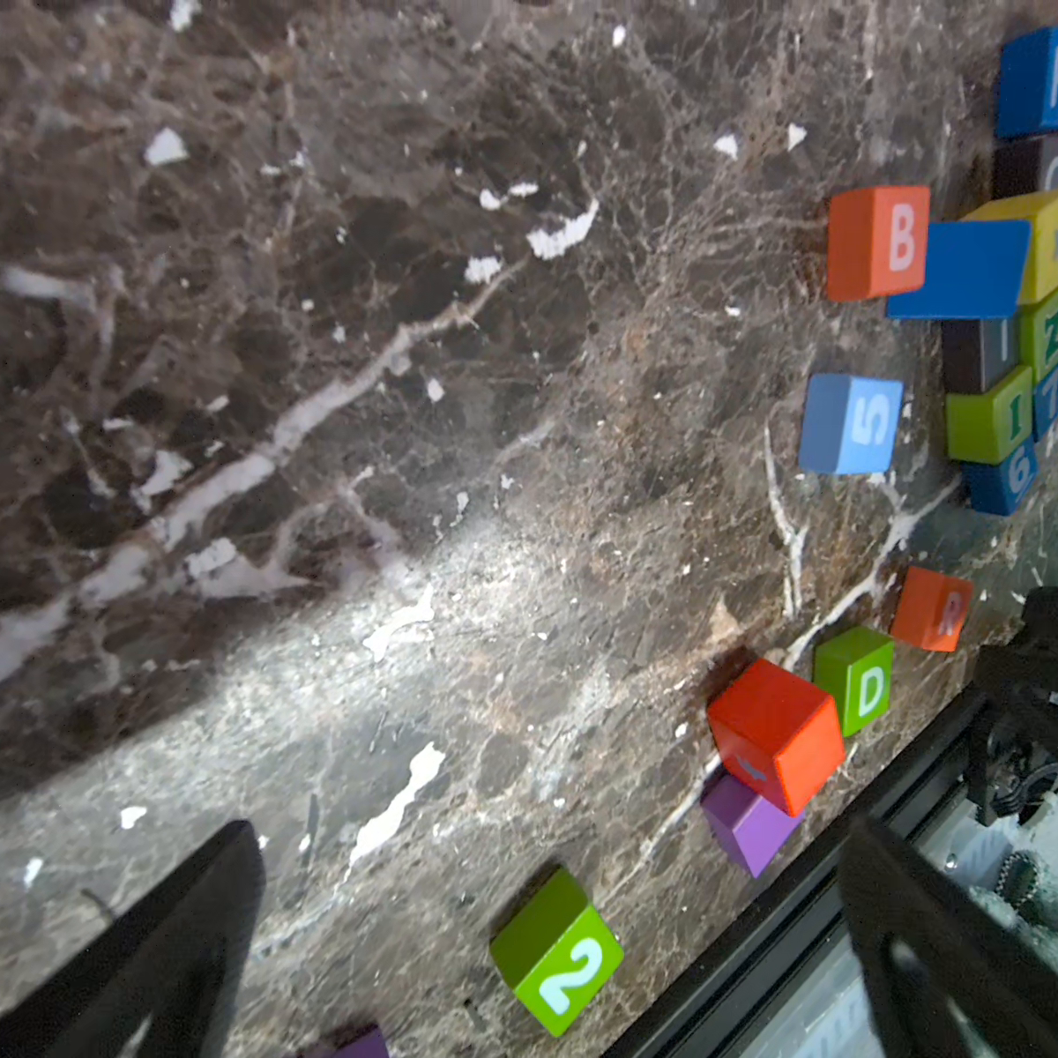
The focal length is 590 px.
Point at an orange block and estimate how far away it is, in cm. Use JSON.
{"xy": [771, 714], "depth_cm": 19.0}
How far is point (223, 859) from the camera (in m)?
0.085
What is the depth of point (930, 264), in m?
0.206
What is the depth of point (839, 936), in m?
0.283
